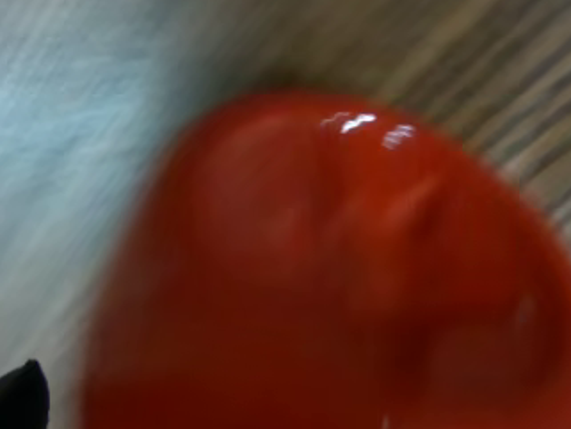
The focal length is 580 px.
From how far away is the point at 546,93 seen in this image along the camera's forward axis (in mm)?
91

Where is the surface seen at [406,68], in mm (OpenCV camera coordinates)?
(19, -23, 91)

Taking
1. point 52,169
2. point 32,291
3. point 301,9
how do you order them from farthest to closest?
1. point 32,291
2. point 52,169
3. point 301,9

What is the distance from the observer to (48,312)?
0.14 metres

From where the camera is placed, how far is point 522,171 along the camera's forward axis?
0.325ft

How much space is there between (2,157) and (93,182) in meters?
0.02

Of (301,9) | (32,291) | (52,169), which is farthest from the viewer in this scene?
(32,291)

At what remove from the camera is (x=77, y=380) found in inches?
5.78

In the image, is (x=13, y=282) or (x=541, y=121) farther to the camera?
(x=13, y=282)

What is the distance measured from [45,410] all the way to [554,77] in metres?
0.10

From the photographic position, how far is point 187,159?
10.4cm

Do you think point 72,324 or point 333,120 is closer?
point 333,120

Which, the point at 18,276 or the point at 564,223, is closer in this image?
the point at 564,223

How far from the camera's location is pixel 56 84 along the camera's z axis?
0.10 metres

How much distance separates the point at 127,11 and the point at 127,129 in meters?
0.02

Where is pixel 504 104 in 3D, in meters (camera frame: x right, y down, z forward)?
(0.035, -0.018, 0.092)

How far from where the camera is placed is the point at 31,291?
0.13 metres

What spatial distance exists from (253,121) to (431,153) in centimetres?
3.1

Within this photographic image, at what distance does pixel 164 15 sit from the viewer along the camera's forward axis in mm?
91

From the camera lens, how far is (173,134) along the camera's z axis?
103mm

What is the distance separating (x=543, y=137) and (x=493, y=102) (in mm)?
11

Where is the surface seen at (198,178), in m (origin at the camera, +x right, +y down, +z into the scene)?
(-0.016, -0.006, 0.103)
